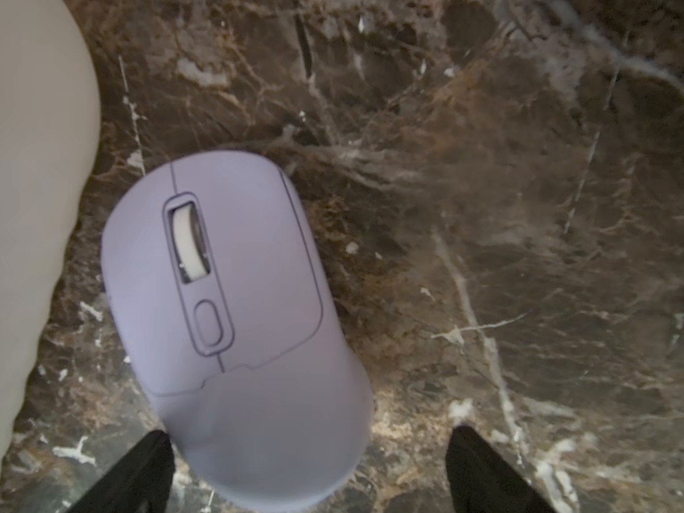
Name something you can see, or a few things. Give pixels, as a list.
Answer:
- lavender mouse (237, 329)

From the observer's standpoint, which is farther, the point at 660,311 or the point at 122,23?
the point at 660,311

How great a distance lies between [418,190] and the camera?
0.113 metres

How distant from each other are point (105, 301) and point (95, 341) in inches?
0.57

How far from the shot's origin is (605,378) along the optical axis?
0.132 metres

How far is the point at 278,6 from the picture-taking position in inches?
3.89

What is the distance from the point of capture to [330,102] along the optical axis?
10.5 cm

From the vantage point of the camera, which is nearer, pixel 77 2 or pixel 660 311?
pixel 77 2

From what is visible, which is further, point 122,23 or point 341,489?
point 341,489

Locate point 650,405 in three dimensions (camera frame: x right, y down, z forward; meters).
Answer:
(0.111, 0.050, 0.136)

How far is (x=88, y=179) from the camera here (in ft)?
0.333

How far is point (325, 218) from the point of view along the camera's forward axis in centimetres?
11.1

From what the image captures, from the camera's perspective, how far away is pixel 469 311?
4.81 inches

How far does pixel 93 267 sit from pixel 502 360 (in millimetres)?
144

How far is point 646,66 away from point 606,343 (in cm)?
8.4

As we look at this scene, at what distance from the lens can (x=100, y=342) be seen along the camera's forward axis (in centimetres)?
11.1

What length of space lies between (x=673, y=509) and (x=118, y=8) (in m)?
0.255

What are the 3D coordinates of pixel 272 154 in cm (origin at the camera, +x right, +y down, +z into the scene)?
(-2.2, -3.0, 10.6)
